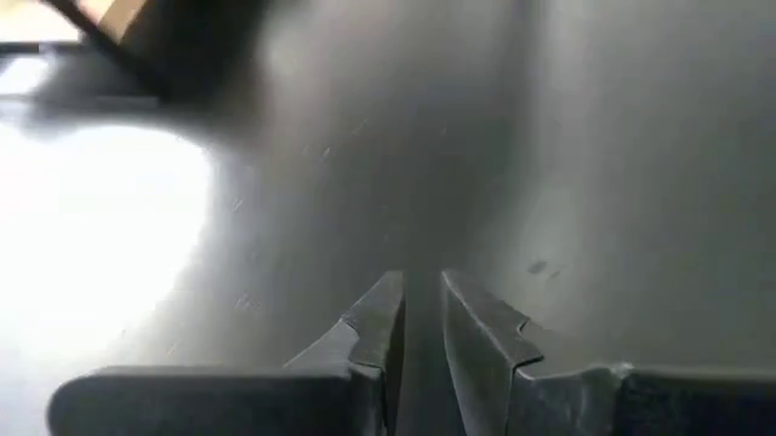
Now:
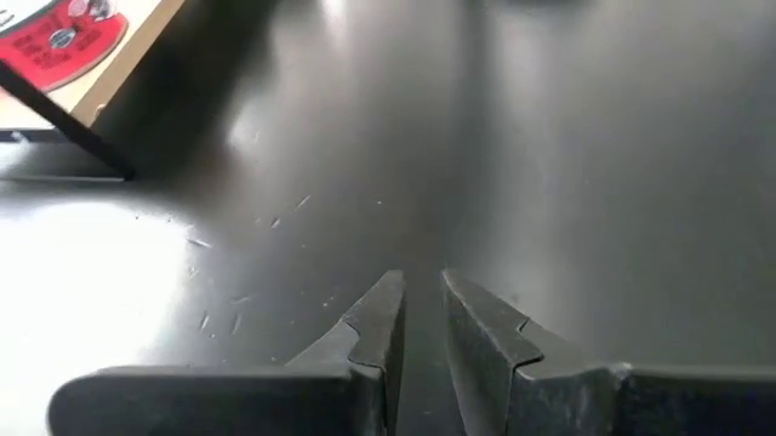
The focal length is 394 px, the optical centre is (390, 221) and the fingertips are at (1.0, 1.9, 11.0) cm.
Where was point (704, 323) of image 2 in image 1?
out of view
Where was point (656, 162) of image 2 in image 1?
out of view
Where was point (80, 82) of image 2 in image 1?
out of view
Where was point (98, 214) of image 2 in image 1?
[128, 144]
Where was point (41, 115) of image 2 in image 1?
[72, 21]
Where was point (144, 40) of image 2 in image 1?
out of view
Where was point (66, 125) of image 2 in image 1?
[97, 36]
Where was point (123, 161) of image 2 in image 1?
[157, 81]
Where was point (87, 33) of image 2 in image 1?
out of view
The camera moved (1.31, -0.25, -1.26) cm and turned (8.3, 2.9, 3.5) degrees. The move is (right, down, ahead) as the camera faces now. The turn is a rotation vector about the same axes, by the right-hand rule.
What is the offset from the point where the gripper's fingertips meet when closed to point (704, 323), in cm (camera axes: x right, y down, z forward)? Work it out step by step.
Same point in image 1: out of view, so can't triangulate
Depth ≈ 12.2 cm
Right of the camera ≈ 9.9 cm
Down from the camera ≈ 3.2 cm
Offset = (right, down, depth) - fingertips = (9.9, 3.2, 12.2) - (1.0, 1.9, 11.0) = (8.9, 1.3, 1.2) cm
Between the fingers? no
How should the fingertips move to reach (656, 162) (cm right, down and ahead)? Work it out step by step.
Same point in image 1: out of view, so can't triangulate
Depth ≈ 15.5 cm
Right of the camera = (x - centre x) * depth / focal length = (656 - 390) * 15.5 / 394 = 10.5 cm
Down from the camera = (y - centre y) * depth / focal length = (162 - 221) * 15.5 / 394 = -2.3 cm
Offset = (right, down, depth) - fingertips = (10.5, -2.3, 15.5) - (1.0, 1.9, 11.0) = (9.5, -4.2, 4.5) cm
Between the fingers? no
